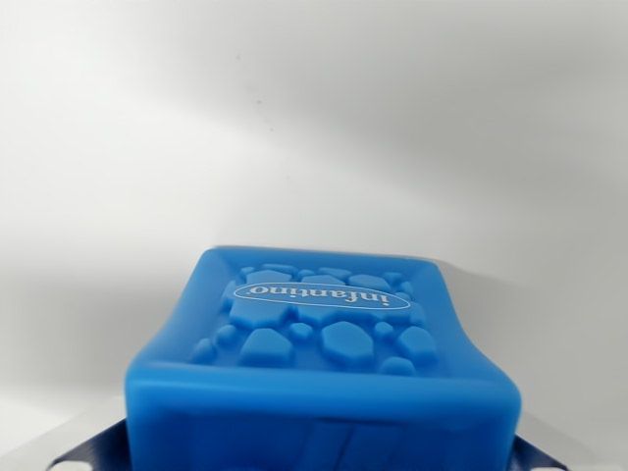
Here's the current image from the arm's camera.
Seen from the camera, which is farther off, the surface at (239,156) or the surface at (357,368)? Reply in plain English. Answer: It's the surface at (239,156).
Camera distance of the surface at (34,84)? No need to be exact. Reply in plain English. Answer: I'd say 10 centimeters.
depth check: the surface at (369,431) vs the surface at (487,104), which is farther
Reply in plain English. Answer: The surface at (487,104) is the more distant one.
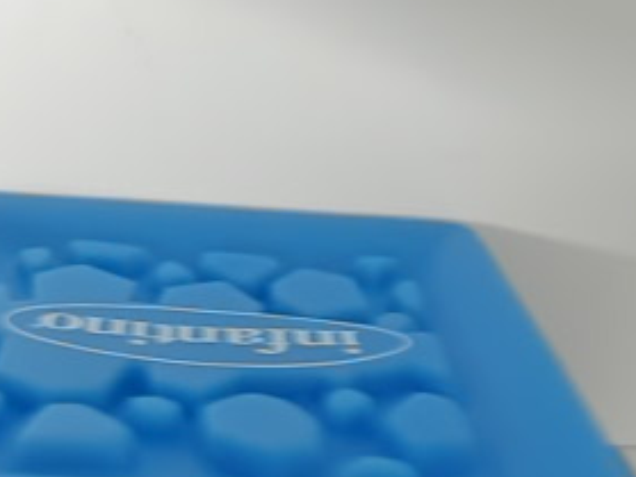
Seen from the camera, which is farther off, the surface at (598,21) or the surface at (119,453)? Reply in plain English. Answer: It's the surface at (598,21).
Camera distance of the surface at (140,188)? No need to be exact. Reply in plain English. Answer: I'd say 11 centimeters.
